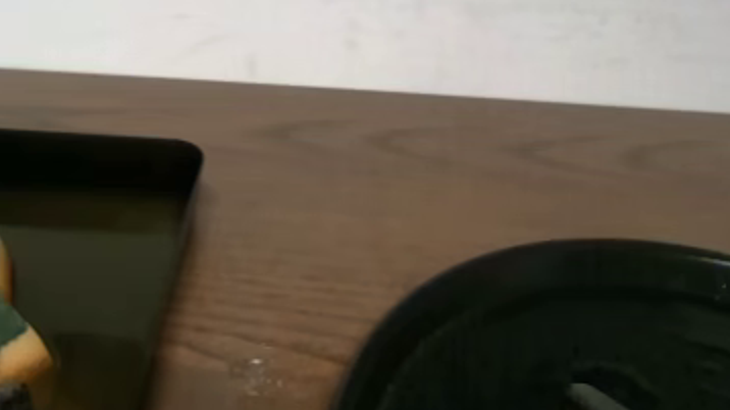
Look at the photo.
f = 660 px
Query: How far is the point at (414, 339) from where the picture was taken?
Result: 13 inches.
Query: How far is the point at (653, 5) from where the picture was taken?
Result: 23 inches.
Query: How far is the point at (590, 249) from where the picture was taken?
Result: 16 inches.
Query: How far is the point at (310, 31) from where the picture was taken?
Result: 23 inches.
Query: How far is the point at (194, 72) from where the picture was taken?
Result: 23 inches.
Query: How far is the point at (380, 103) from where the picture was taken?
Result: 23 inches.
